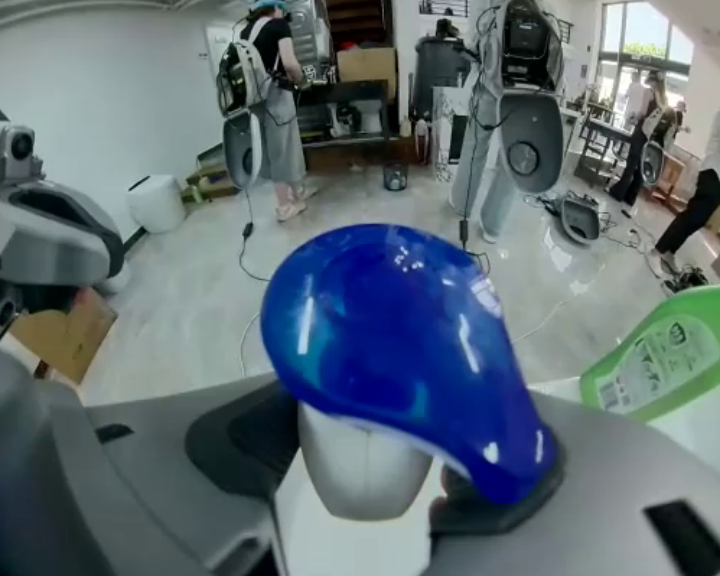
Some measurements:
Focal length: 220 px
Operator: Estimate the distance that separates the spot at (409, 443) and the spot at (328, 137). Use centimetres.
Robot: 235.7 centimetres
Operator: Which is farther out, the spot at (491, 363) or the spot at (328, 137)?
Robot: the spot at (328, 137)
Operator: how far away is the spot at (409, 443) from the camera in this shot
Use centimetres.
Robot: 6.5 centimetres
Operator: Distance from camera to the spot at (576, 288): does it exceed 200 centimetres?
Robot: no
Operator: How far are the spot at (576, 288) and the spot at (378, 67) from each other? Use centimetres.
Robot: 235.1 centimetres
